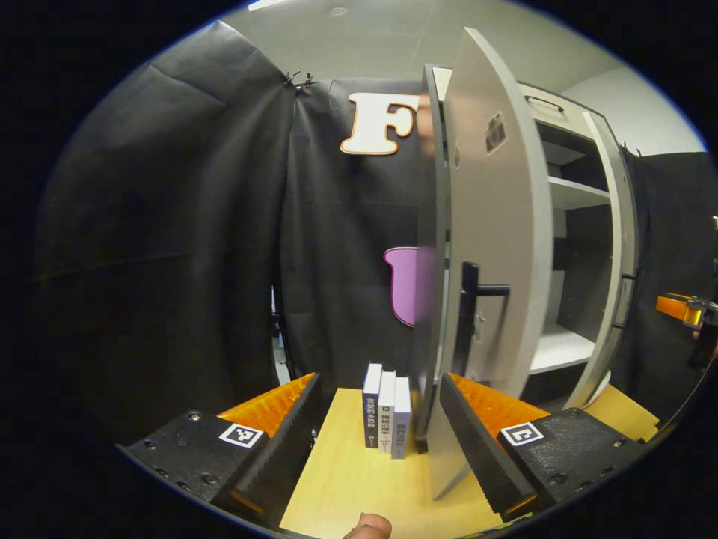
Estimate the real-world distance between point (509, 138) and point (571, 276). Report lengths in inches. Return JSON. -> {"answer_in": 27.5}
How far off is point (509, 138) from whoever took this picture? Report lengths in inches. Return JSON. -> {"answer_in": 4.8}
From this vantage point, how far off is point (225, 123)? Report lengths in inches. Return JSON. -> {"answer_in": 15.0}
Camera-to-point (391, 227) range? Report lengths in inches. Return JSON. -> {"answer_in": 27.2}
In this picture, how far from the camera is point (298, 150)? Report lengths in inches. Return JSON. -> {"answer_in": 25.8}
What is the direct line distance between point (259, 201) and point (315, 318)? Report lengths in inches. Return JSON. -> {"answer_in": 17.2}
